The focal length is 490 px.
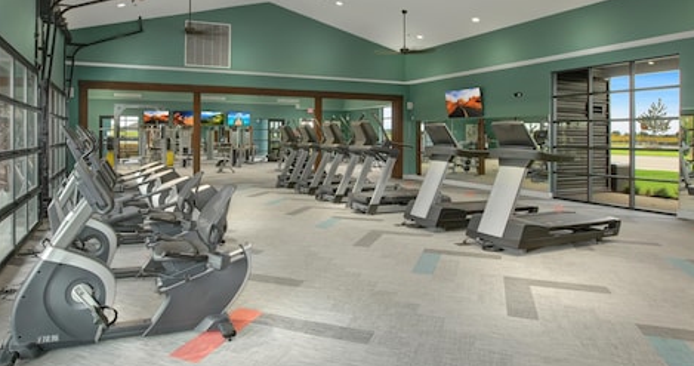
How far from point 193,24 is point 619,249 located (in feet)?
34.0

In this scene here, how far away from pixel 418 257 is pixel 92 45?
9438 mm

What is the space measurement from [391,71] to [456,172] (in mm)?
3698

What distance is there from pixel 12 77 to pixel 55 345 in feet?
11.3

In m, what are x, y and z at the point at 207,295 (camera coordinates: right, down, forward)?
(-0.86, 0.69, 2.99)

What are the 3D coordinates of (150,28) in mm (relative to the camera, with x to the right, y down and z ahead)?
(-4854, -3791, 11541)

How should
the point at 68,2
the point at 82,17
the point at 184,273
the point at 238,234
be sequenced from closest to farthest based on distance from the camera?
the point at 184,273
the point at 238,234
the point at 68,2
the point at 82,17

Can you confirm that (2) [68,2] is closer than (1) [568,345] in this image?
No

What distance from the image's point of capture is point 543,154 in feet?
17.5

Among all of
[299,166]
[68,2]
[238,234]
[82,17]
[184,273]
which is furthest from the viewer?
[299,166]

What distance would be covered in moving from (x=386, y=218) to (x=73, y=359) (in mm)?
5430

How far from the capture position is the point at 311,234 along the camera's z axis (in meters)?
6.17

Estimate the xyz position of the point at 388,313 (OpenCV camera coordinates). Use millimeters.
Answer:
(276, 898, 3474)

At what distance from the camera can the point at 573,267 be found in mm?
4913

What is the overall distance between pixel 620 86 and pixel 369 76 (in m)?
6.67

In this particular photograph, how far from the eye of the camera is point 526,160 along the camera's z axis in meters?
5.54

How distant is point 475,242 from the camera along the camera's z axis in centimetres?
586

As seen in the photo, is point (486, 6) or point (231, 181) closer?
point (486, 6)

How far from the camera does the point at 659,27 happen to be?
8369mm

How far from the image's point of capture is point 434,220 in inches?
258

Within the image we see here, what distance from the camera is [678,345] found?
3098 millimetres

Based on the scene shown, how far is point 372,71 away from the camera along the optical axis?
14.3 meters
